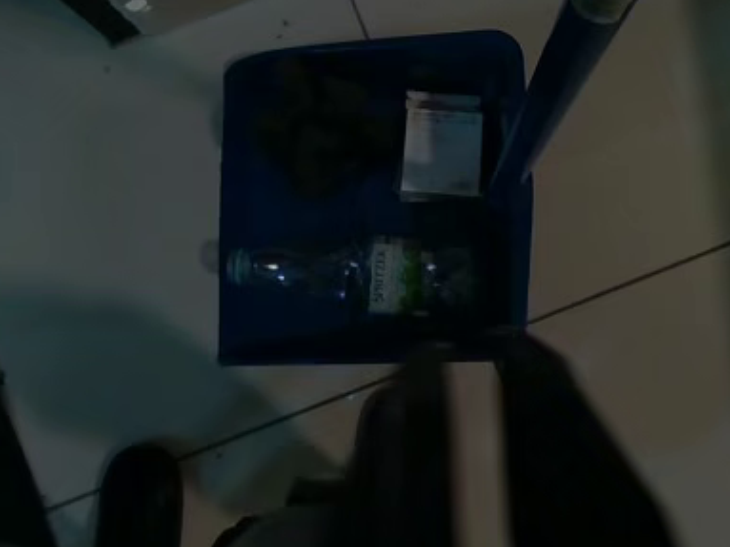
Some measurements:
Query: Please tell me the depth of pixel <338, 79> as seen from the camera. Measure in inches.
Result: 23.7 inches
Query: Find the distance between pixel <75, 195> and the camera. Measure in inches.
Result: 27.6 inches
Query: For this image, determine the depth of pixel <326, 284>. Measure in inches.
Result: 25.0 inches
Query: Is pixel <206, 119> less than 40 inches from the camera?
Result: yes
Query: If you stretched a string from pixel <84, 486> straight to pixel <33, 328>, how long would it be? Measure in inches.
Result: 5.8 inches
Query: What is the distance between the camera and pixel <84, 486>? Measure in inches.
Result: 27.5 inches
Query: Let me know the depth of pixel <33, 328>. Measure in inches.
Result: 27.7 inches
